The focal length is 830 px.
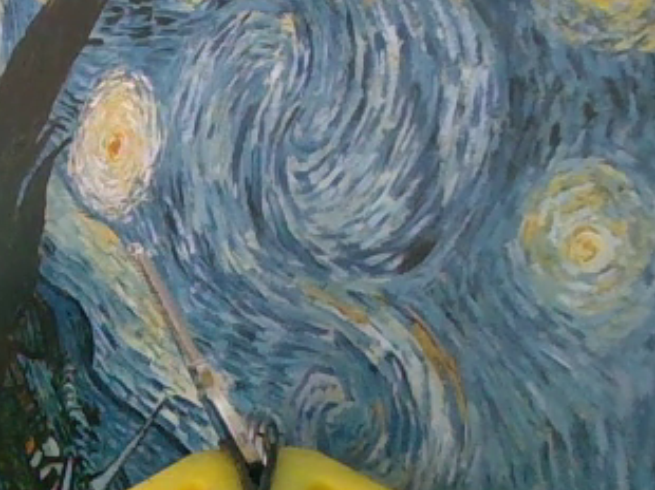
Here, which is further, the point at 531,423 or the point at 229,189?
the point at 229,189

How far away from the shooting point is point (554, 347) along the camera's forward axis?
0.275 feet

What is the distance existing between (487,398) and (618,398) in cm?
1.3

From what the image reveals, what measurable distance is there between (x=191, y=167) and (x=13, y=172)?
0.047 meters

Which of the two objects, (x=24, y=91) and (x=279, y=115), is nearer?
(x=279, y=115)

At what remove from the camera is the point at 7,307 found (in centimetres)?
14.5

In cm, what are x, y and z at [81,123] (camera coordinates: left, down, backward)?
(4.2, -2.1, -13.8)

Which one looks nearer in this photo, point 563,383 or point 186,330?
point 563,383

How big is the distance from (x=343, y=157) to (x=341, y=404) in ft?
0.099

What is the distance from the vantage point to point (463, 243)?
0.091 metres

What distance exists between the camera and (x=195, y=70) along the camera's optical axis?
4.86 inches

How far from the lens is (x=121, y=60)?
13.4cm

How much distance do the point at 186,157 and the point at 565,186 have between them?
0.058m

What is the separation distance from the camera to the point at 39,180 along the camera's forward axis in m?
0.143

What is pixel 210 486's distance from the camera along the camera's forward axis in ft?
0.271

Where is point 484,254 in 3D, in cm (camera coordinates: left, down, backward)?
(-1.6, 0.1, -9.0)

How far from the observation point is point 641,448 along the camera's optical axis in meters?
0.078

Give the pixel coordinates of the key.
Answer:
(237,444)
